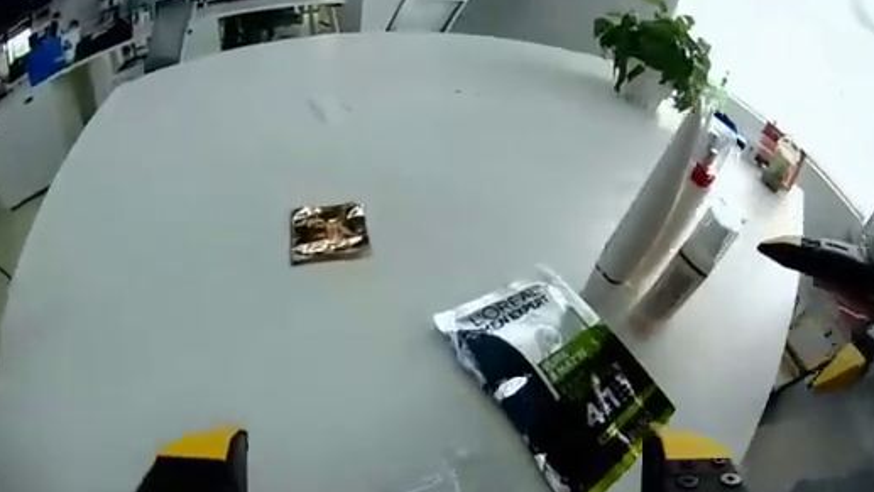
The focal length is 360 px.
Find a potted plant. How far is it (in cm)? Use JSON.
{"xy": [660, 60], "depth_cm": 64.9}
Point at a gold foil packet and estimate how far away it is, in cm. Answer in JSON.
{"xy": [327, 232], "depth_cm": 28.3}
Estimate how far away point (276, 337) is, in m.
0.215
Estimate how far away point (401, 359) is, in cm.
21.9
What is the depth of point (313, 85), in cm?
51.1
